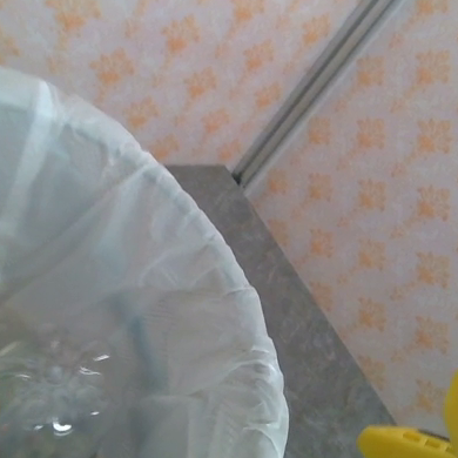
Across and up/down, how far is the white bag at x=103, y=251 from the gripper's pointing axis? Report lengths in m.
0.07 meters to the left, 0.07 meters down
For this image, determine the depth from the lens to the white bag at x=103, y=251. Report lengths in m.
approximately 0.29 meters
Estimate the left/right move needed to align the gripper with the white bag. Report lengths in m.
0.07 meters to the left
